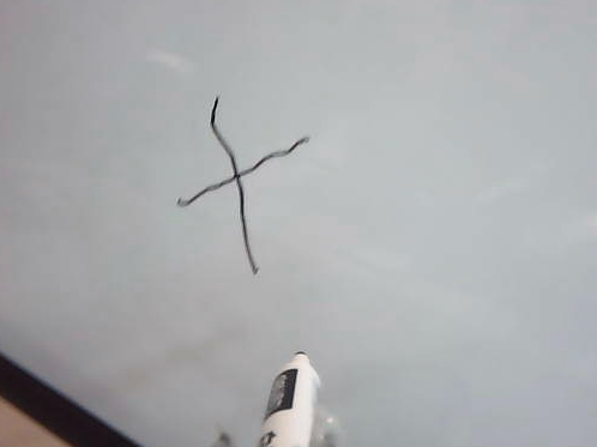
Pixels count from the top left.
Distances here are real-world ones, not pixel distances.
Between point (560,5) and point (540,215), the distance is 0.111m.
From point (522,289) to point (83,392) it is 0.407m.
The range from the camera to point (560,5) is 0.283m.
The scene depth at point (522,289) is 0.310m.
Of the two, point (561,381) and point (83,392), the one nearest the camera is point (561,381).
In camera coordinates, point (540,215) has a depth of 0.300m.
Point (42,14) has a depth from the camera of 0.458m.
